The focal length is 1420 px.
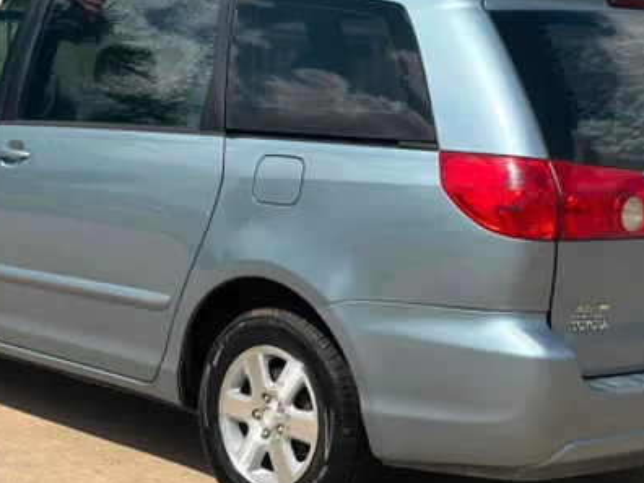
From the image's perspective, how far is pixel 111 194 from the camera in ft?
16.2

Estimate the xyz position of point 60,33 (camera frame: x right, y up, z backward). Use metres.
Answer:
(-0.99, 0.79, -5.37)

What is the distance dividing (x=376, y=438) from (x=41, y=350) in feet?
5.33

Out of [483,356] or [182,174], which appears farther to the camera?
[182,174]

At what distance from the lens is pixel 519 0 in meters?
4.30

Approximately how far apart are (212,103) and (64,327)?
105 centimetres

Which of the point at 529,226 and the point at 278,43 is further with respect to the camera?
the point at 278,43

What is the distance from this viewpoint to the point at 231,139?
4650mm

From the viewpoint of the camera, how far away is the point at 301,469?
4.45 meters

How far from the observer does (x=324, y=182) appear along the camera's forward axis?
4.32 meters

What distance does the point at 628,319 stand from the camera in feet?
13.6

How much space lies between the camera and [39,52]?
5.42 metres

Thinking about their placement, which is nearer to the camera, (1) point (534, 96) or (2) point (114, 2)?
(1) point (534, 96)

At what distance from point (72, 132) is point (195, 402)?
1.09m

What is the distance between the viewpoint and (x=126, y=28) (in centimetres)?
515

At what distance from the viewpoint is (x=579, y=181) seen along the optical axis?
13.2 feet

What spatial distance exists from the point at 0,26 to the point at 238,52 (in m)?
1.37

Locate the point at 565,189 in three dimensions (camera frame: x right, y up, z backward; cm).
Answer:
(68, 15, -399)

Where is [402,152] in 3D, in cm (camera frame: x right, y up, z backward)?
(24, 27, -421)

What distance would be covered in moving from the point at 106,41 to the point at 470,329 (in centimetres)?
195

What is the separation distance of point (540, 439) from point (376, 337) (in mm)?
557
